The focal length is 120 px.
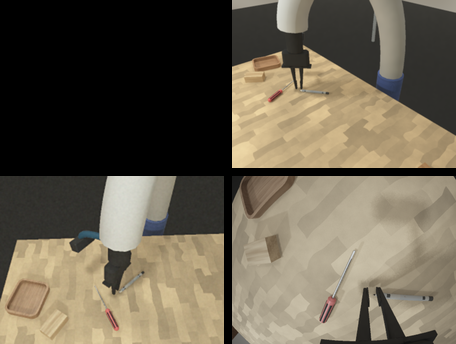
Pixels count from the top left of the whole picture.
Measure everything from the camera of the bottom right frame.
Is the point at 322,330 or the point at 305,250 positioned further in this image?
the point at 322,330

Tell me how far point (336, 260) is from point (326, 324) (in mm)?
123

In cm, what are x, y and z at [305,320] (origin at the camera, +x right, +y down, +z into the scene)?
(-7.4, 11.3, 19.3)

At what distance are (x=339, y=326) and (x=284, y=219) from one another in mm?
190

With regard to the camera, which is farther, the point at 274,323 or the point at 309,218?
the point at 274,323

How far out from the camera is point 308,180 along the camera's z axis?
0.388 ft

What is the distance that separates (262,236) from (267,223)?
0.071ft

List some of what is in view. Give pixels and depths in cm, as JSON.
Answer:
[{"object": "block", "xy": [262, 251], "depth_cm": 13.3}, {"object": "pen", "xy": [407, 297], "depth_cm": 13.9}, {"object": "screwdriver", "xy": [332, 299], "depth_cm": 15.3}, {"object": "tray", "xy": [261, 191], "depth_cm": 12.7}]

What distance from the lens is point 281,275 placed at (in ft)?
0.55

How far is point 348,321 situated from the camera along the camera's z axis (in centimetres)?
17.7

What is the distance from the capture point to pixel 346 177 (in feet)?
0.37

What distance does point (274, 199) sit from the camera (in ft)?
0.41

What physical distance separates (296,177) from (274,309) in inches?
9.32

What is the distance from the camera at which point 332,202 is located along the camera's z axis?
0.405 ft

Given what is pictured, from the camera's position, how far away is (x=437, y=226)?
0.11m

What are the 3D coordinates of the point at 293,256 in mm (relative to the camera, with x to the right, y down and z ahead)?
(-70, -5, 153)

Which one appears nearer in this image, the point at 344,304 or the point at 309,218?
the point at 309,218

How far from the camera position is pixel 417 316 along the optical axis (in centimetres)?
15.5
